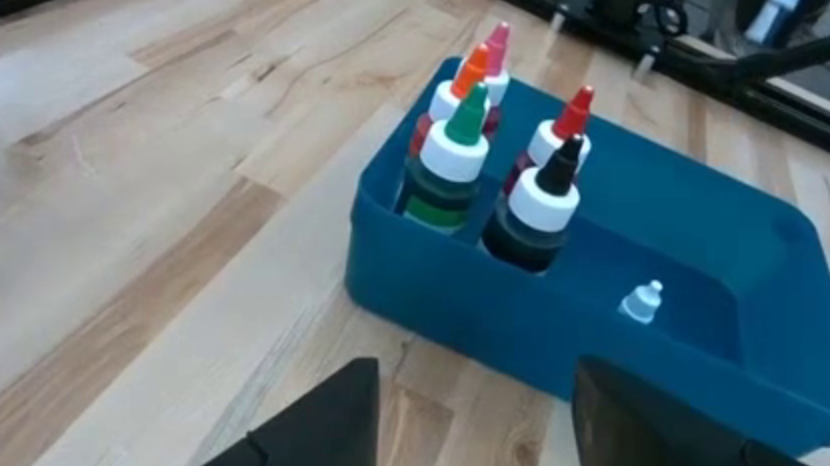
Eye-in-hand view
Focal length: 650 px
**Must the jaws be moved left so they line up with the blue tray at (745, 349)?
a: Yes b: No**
b: No

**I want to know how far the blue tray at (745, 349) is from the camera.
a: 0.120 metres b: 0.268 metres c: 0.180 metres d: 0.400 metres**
d: 0.400 metres

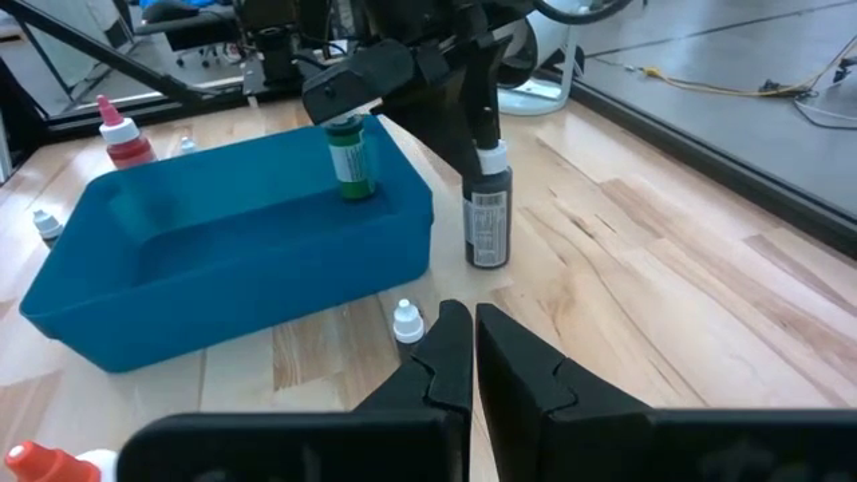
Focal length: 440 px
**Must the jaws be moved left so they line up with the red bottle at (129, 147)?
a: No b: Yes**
b: Yes

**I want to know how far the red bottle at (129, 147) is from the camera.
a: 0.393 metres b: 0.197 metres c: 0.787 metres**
a: 0.393 metres

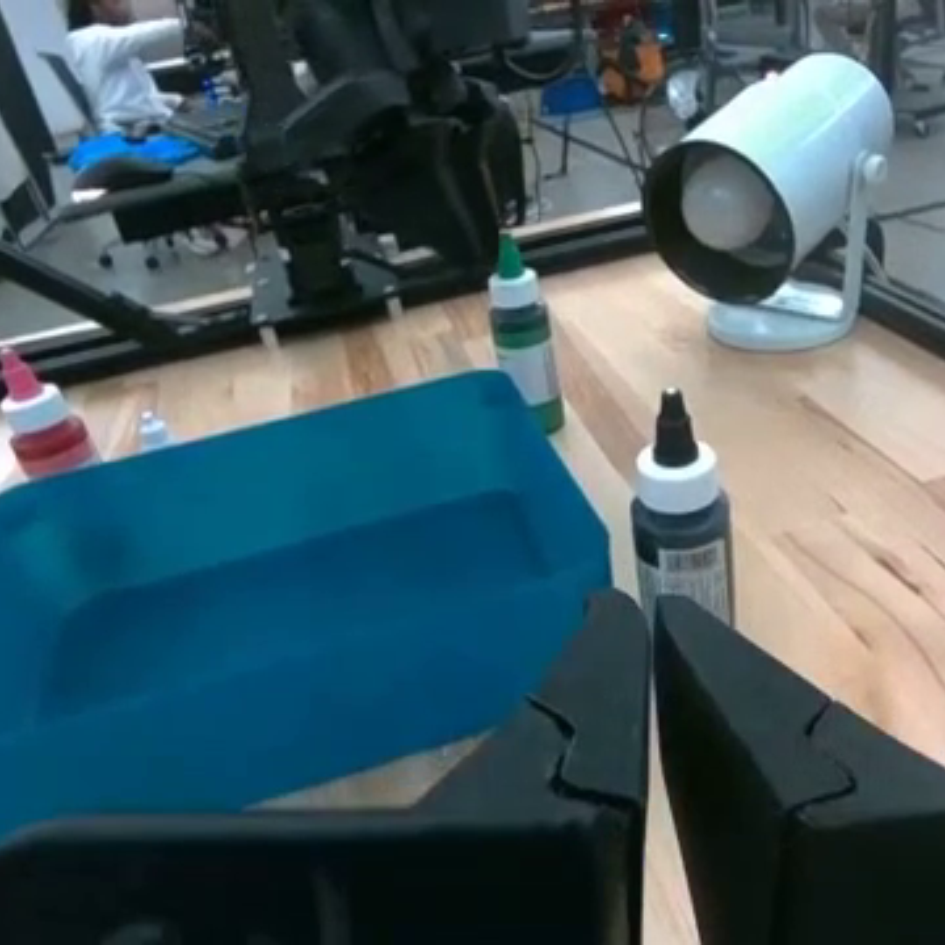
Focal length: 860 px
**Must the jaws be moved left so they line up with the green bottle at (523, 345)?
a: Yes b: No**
a: Yes

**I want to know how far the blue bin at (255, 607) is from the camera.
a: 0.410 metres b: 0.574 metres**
a: 0.410 metres

